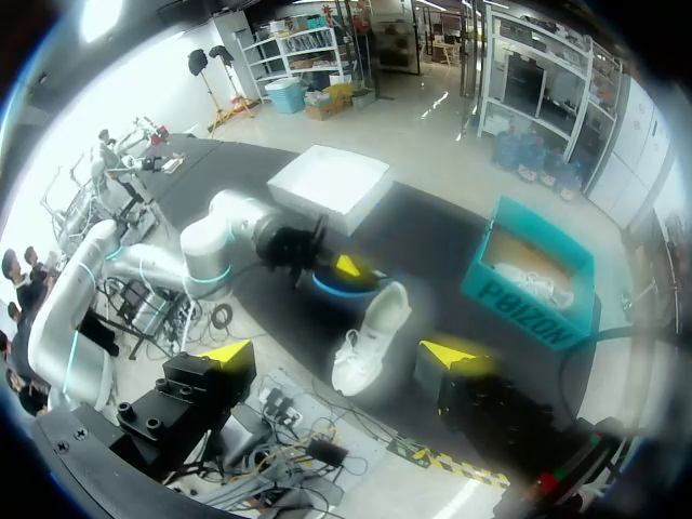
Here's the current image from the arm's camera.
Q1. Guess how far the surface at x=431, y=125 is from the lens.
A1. 7.8 feet

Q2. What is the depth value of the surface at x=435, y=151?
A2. 6.8 feet

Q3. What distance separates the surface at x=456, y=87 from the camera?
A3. 10.3 feet

